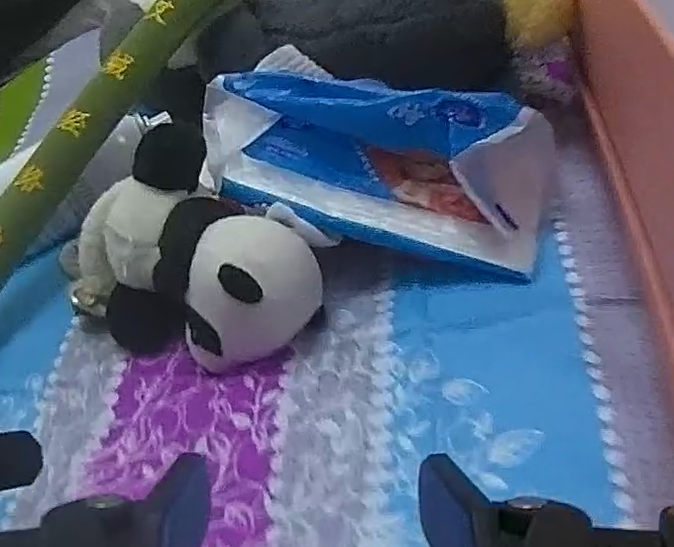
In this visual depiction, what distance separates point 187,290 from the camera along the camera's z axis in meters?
0.284

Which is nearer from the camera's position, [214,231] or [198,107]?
[214,231]

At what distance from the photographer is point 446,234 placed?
11.95 inches

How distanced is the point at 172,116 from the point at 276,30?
8.7 cm

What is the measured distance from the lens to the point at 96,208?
1.080 feet

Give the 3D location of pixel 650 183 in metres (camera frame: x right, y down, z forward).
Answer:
(0.105, -0.030, 0.229)

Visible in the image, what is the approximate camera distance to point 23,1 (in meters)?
0.592

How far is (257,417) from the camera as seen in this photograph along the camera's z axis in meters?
0.272

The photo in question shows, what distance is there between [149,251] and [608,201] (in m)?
0.203

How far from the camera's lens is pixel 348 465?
24.6cm

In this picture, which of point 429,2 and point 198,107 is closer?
point 429,2

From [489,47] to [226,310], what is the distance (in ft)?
0.573

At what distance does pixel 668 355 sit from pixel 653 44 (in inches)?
3.91

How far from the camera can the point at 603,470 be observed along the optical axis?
0.218 m

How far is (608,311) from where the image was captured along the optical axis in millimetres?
270

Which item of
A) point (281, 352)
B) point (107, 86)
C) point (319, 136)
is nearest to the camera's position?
point (281, 352)

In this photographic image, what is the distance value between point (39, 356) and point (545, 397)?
0.776 feet

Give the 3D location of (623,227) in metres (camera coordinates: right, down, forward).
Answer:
(0.115, -0.019, 0.280)

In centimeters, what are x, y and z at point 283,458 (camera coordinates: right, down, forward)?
(-1.9, 6.5, 25.5)

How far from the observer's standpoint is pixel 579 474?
21.9cm

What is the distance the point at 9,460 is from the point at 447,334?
0.167m

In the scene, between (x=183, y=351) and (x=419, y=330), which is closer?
(x=419, y=330)

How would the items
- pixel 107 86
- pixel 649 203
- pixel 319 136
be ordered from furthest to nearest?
1. pixel 107 86
2. pixel 319 136
3. pixel 649 203
